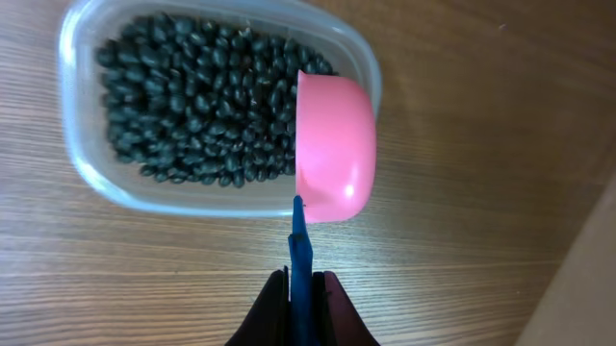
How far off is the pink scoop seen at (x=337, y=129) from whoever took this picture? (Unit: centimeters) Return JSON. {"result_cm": 15}
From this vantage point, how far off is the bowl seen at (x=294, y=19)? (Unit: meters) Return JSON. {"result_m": 0.16}
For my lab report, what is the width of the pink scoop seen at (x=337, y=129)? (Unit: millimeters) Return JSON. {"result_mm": 41}
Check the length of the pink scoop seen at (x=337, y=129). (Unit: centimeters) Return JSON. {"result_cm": 7}
